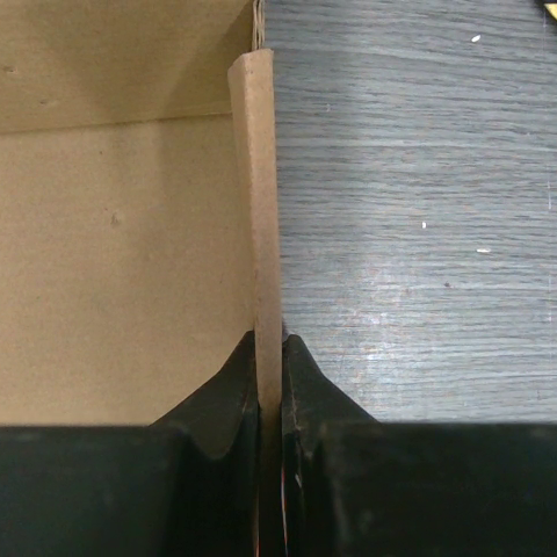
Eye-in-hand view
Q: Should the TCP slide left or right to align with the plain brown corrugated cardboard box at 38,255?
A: left
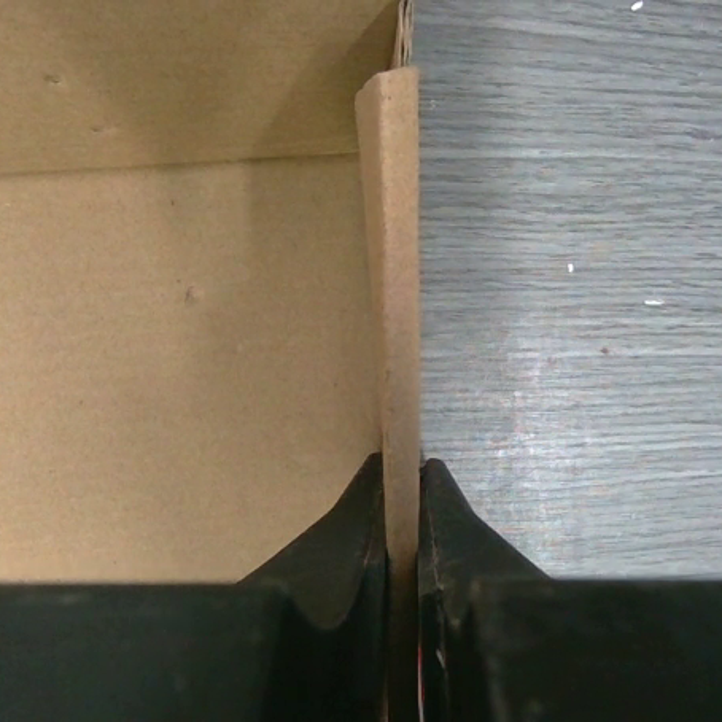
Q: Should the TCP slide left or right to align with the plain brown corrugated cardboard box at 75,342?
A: left
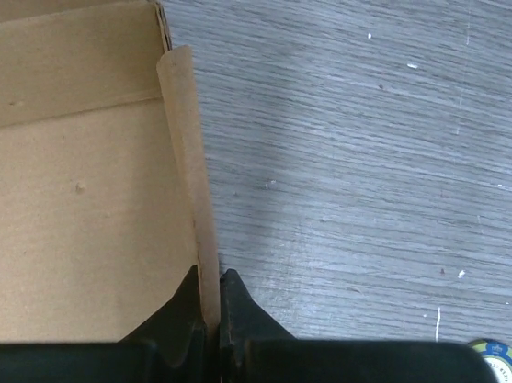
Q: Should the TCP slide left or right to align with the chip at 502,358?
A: right
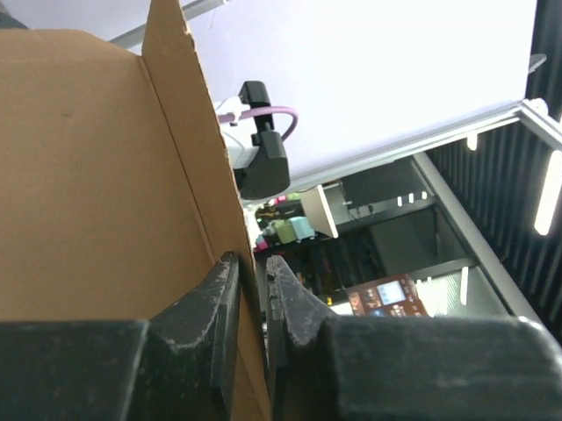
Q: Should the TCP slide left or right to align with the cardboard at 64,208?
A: left
